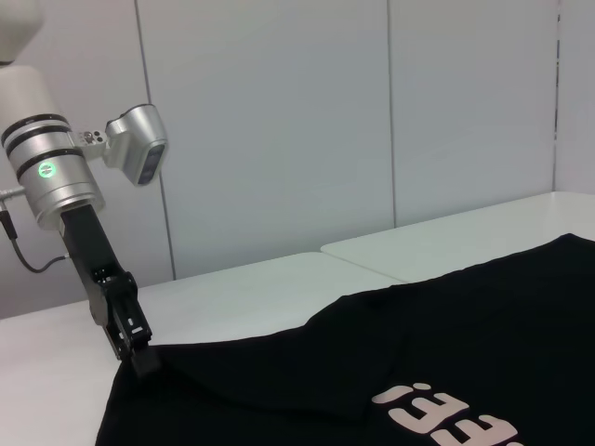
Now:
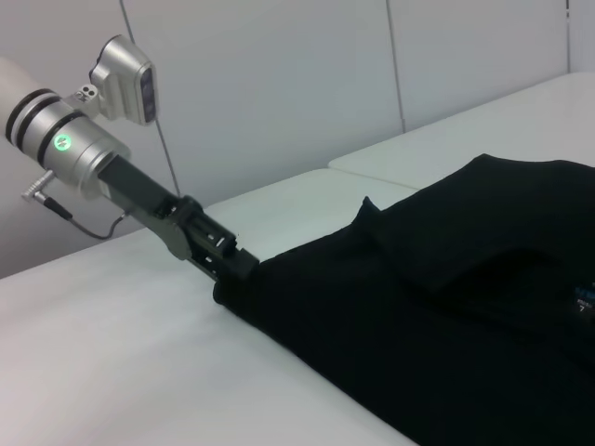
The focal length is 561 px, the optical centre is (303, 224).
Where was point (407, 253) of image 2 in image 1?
[393, 343]
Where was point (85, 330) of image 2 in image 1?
[62, 385]
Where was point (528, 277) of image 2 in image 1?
[509, 381]
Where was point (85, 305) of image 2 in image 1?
[63, 359]
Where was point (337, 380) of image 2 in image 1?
out of view
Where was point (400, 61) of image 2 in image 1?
[397, 160]
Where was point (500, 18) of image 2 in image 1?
[493, 133]
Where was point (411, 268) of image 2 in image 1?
[396, 360]
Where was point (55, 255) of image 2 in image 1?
[36, 305]
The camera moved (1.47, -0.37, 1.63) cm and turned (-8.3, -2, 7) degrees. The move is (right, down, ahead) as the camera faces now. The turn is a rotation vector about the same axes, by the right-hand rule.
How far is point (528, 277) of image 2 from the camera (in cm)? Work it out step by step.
Match in image 1: (509, 381)
Lens distortion: small
With the camera's turn undone = (509, 381) rotated by (8.3, 2, -7) degrees = (538, 271)
Parallax in x = 538 − 528 = 10 px
Pixels from centre = 538 − 303 = 235 px
Depth = (focal length × move right − pixels from centre × move ahead) ÷ parallax = (561 × 1.47 − 235 × 1.63) ÷ 10 = (824.67 − 383.05) ÷ 10 = 441.62 ÷ 10 = 44.2 cm
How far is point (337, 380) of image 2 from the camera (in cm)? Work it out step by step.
Match in image 1: out of view, so can't triangulate
Depth by eye ≈ 36.1 cm
